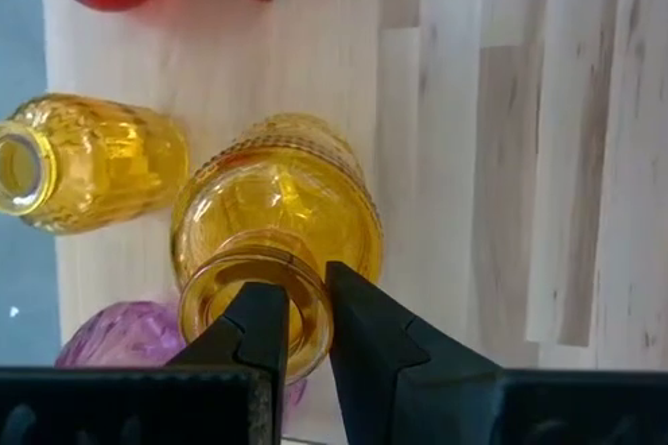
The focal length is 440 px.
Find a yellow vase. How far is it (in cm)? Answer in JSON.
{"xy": [81, 162], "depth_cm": 17.6}
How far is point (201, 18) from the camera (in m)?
0.24
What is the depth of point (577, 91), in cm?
31.9
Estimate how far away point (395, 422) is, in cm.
6.3
